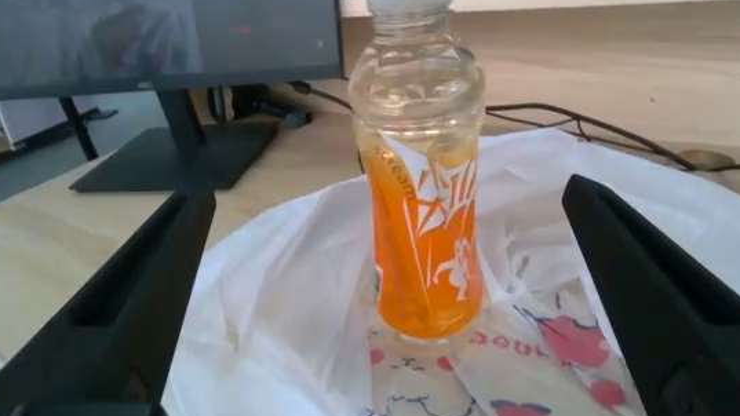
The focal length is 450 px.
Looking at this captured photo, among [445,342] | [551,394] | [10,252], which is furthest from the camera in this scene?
[10,252]

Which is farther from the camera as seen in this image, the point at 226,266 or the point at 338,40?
the point at 338,40

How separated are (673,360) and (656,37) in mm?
471

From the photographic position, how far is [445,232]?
0.794ft

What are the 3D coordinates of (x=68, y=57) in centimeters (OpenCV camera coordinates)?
(-36.3, -18.2, 53.4)

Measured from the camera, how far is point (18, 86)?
1.829 feet

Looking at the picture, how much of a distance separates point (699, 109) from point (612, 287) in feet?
1.545

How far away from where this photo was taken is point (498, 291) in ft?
1.034

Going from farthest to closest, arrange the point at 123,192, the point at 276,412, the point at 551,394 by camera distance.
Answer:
the point at 123,192, the point at 551,394, the point at 276,412

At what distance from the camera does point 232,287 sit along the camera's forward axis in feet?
0.862

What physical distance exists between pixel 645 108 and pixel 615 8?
0.108 metres

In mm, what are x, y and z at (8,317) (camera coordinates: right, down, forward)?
(-310, 94, 380)

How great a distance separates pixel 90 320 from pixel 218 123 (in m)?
0.645

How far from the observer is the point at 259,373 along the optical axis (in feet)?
0.785

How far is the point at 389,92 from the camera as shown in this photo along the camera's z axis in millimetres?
206

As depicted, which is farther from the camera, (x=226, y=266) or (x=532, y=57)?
(x=532, y=57)

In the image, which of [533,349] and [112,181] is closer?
[533,349]

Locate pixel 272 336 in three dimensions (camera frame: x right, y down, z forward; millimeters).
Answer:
(-57, 76, 265)

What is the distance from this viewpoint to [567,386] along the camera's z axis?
0.255 m

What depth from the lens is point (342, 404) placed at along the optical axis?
0.231 meters

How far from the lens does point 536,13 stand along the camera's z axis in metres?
0.480

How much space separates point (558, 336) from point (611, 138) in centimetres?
30.8

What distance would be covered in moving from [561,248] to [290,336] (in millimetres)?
195
